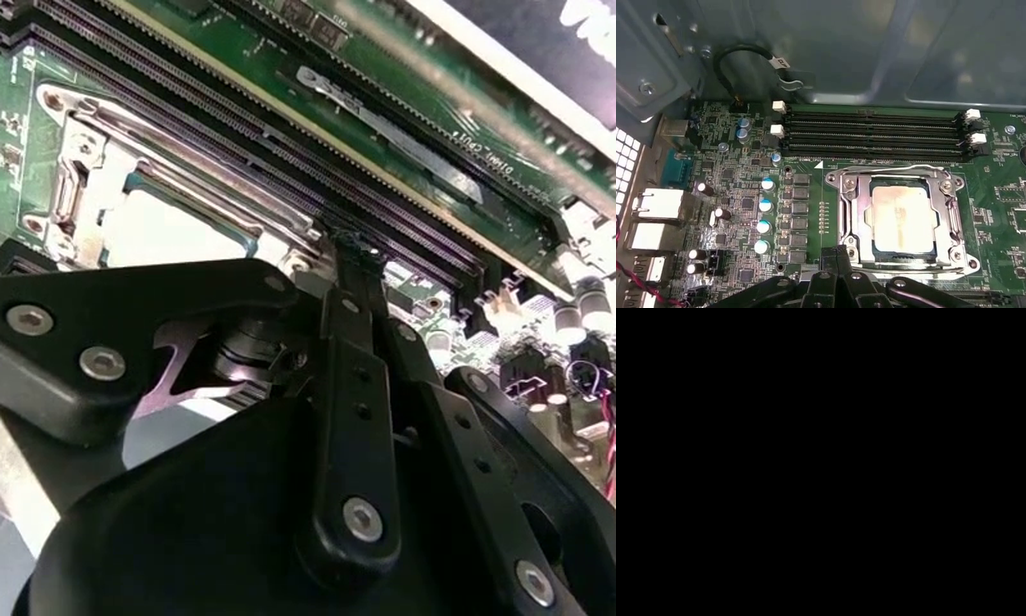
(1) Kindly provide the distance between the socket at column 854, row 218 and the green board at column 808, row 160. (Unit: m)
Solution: 0.053
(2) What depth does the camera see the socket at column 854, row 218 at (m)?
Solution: 0.170
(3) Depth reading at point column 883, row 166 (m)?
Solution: 0.187
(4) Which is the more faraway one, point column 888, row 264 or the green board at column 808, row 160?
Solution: green board at column 808, row 160
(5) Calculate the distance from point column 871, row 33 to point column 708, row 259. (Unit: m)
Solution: 0.165
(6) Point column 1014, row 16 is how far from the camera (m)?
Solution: 0.131
